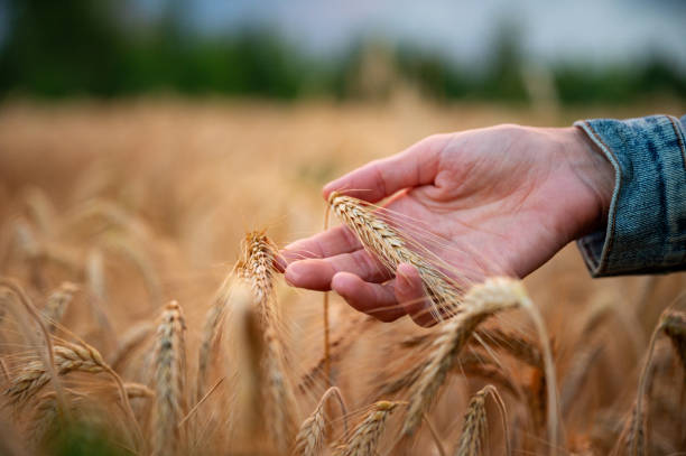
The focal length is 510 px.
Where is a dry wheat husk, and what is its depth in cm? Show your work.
Position in the image: (457, 340)
Edge pixels: (402, 433), (503, 279)
Apparent size = sqrt((503 - 402)^2 + (433 - 279)^2) = 184 px
Real size ≈ 8.5 cm
Distance = focal length * real size / apparent size = 510 * 8.5 / 184 = 23.6 cm
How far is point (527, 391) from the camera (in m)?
0.348
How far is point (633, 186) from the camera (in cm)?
34.4
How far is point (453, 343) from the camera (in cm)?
23.8
